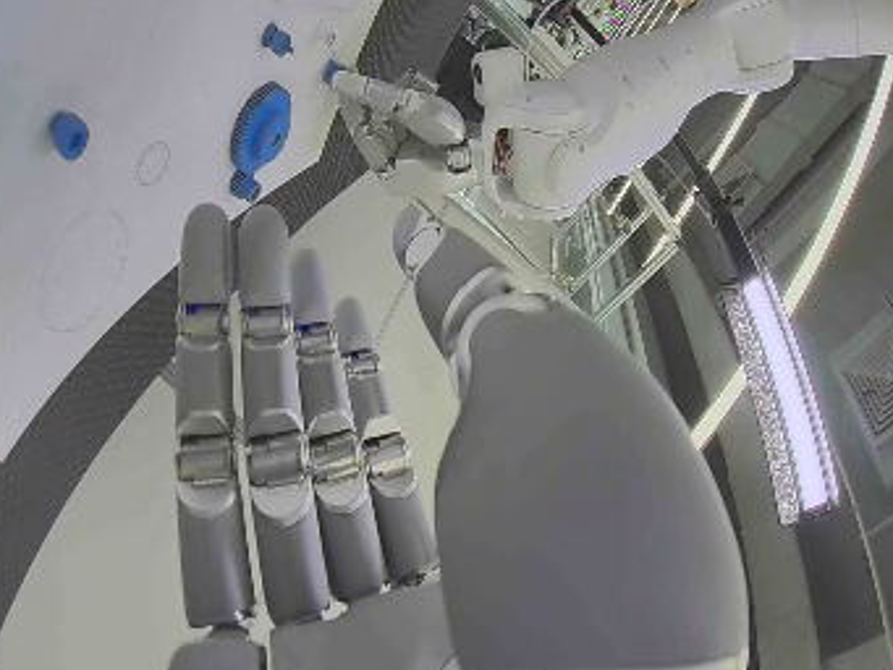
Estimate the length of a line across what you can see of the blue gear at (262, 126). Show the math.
True size ≈ 6.0 cm
Edge pixels: (241, 169), (282, 87)
Size in pixels = √((282 − 241)² + (169 − 87)²) = 92 px
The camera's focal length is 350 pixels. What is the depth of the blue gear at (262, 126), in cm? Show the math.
Distance from the camera = focal length × true size ÷ size in pixels = 350 × 6.0 ÷ 92 = 22.8 cm
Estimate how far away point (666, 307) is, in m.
2.705
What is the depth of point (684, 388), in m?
2.378
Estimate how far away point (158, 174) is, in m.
0.159
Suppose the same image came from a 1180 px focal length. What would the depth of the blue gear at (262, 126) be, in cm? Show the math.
Distance from the camera = focal length × true size ÷ size in pixels = 1180 × 6.0 ÷ 92 = 77.0 cm
